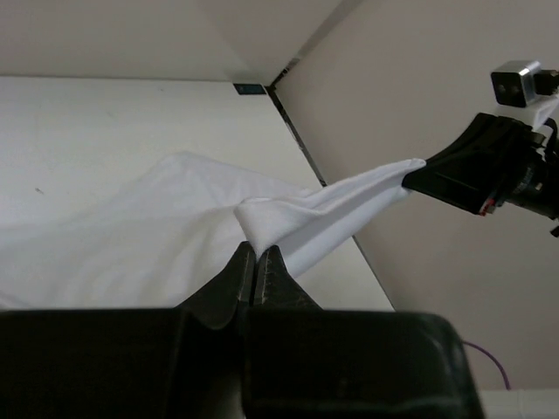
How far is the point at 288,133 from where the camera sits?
867 mm

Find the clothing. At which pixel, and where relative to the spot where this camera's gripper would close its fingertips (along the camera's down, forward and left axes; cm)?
(175, 236), offset (1.9, 37.1, 14.3)

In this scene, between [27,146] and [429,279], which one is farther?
[429,279]

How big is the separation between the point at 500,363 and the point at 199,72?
94.2cm

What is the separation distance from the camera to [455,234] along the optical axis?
783 mm

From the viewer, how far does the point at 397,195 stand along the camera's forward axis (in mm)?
356

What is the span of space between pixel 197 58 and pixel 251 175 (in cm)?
24.4

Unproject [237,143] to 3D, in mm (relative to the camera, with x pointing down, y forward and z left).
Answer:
(-144, 714, 74)

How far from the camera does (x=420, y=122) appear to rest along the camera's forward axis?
2.504 ft

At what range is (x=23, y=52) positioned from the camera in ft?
1.43

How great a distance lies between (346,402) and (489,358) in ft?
3.24

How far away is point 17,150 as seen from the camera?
42.6 centimetres

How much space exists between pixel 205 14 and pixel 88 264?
0.42m

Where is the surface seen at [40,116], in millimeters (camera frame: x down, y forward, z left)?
(-132, 463, 317)

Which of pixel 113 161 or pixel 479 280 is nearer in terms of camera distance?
pixel 113 161

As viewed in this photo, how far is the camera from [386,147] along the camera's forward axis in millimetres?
824

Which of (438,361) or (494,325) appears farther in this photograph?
(494,325)

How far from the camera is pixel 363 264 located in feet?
2.72
